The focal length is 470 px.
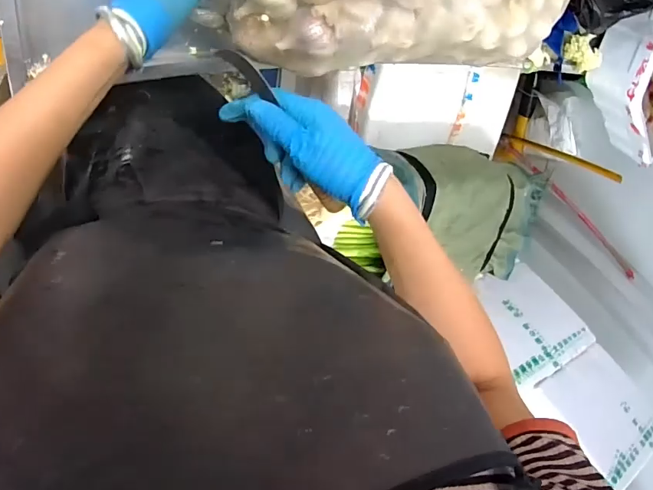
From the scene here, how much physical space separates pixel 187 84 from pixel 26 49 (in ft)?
0.748

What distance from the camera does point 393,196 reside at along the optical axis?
37.5 cm

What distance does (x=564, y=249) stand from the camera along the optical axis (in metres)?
1.786

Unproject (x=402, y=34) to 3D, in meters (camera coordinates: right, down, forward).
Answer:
(0.077, -0.186, 0.393)

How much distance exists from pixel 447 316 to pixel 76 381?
295 mm

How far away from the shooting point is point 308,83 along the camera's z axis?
35.03 inches

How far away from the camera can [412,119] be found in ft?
3.025

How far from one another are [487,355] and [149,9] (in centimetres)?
38.6

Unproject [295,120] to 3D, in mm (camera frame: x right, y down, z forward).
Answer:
(-23, -103, 385)

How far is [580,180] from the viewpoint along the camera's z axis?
176.4 cm

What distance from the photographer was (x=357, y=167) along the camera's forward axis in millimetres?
378

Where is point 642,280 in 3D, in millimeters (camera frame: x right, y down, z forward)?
(1491, 150, 1812)

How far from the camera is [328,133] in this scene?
1.246ft

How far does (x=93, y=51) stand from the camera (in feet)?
0.899

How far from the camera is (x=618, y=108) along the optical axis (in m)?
0.842
